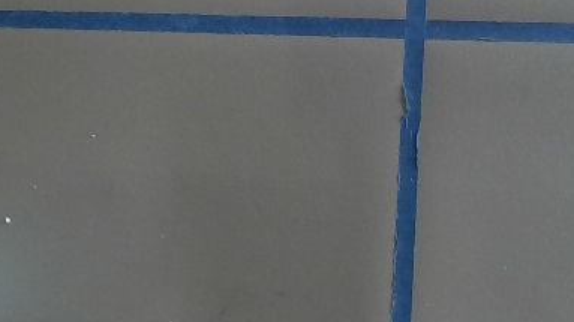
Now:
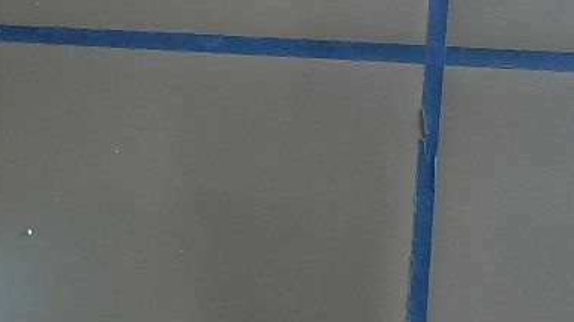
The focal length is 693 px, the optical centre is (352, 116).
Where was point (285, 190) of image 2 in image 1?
[266, 171]
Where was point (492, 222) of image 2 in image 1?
[477, 198]
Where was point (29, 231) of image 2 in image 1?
[7, 219]
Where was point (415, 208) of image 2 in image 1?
[399, 186]
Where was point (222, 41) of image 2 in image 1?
[198, 20]
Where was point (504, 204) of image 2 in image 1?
[489, 179]
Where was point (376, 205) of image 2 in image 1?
[359, 184]
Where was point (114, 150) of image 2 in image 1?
[91, 134]
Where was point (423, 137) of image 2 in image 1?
[405, 113]
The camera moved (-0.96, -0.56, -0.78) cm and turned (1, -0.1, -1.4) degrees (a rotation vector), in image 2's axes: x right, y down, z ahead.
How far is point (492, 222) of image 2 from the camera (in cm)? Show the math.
Match in image 1: (477, 198)
Lens distortion: small
Corrected for the turn = (477, 198) rotated by (-1, 0.1, 1.4) degrees = (476, 213)
Shift in x = 476 - 492 = -16 px
Pixels from centre = 476 - 352 = 124 px
Depth = (focal length × move right - pixels from centre × move ahead) / shift = (693 × (-0.96) - 124 × (-0.78)) / (-16) = (-665.28 - (-96.72)) / (-16) = -568.56 / (-16) = 35.5 cm
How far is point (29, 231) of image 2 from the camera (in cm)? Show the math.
Match in image 1: (7, 219)
Lens distortion: small
Corrected for the turn = (7, 219) rotated by (-1, 0.1, 1.4) degrees = (5, 223)
Shift in x = 5 - 29 = -24 px
Pixels from centre = 5 - 352 = -347 px
Depth = (focal length × move right - pixels from centre × move ahead) / shift = (693 × (-0.96) - (-347) × (-0.78)) / (-24) = (-665.28 - 270.66) / (-24) = -935.94 / (-24) = 39.0 cm
